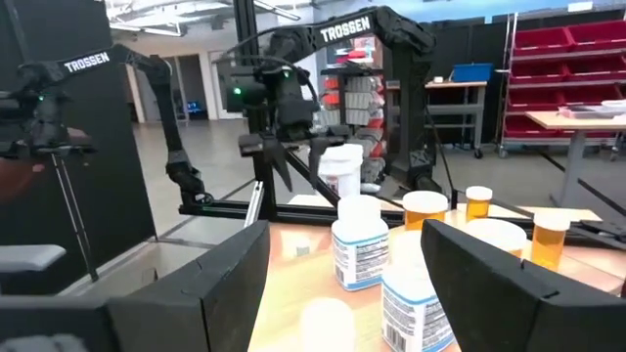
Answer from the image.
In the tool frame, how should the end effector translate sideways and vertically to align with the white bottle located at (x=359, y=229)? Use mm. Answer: 30 millimetres right, then 87 millimetres down
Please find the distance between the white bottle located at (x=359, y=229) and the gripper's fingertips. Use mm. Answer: ~178 millimetres
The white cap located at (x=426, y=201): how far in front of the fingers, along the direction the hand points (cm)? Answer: ~20.3 centimetres
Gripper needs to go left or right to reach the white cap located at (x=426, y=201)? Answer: Right
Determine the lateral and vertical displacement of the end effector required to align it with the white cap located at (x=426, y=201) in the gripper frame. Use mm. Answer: 107 millimetres right, then 83 millimetres down
